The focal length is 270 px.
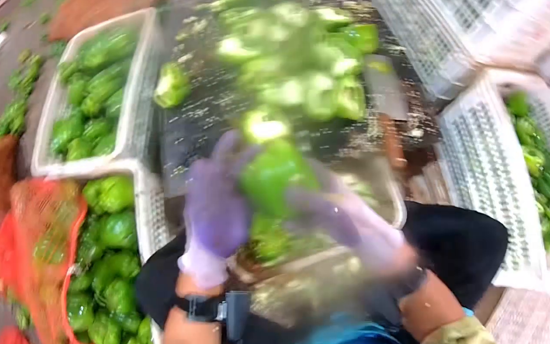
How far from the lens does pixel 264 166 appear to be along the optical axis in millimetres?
299

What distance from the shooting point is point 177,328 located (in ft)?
0.88

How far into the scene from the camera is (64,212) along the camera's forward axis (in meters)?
0.45

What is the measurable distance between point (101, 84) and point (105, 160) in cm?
22.8

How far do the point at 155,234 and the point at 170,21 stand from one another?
714 mm

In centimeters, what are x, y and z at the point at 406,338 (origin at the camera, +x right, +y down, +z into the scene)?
(20.7, 26.7, 33.0)

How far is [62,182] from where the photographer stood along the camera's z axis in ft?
1.71

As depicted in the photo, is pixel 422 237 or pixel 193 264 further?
pixel 422 237

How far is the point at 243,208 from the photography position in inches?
13.36

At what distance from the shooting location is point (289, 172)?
11.46 inches

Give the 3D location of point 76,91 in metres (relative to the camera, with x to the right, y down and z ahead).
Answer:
(-0.580, -0.241, 0.592)

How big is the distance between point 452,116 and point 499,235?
332mm

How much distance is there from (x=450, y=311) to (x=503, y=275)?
1.209ft

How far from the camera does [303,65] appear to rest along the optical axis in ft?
1.69

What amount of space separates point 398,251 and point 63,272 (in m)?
0.61

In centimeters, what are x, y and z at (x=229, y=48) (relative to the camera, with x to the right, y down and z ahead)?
(-10.4, -27.4, 54.2)

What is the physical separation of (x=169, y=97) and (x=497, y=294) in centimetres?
128.4

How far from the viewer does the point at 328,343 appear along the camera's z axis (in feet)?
1.13

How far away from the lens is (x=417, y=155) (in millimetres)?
731
